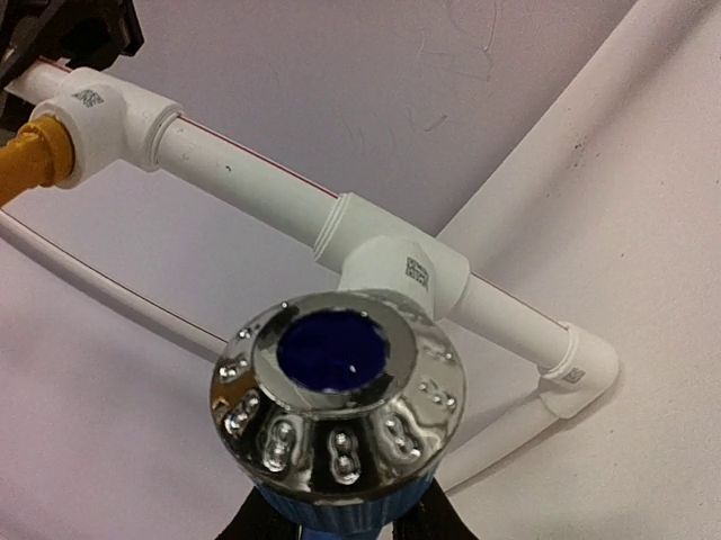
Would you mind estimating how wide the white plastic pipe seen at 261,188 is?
About 2.4 cm
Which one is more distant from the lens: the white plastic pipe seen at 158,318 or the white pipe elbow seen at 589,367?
The white plastic pipe
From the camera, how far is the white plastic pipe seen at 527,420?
About 21.3 cm
